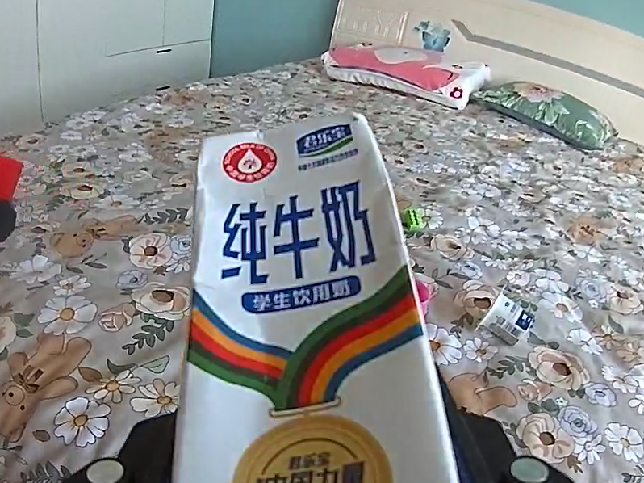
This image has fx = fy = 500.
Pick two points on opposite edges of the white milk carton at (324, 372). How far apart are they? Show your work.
Physical size ≈ 4.6 cm
Opposite edges: (182, 396), (431, 355)
Size in pixels = √((431 − 182)² + (396 − 355)²) = 252 px
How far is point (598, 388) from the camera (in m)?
0.570
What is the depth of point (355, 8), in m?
2.191
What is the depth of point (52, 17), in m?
1.849
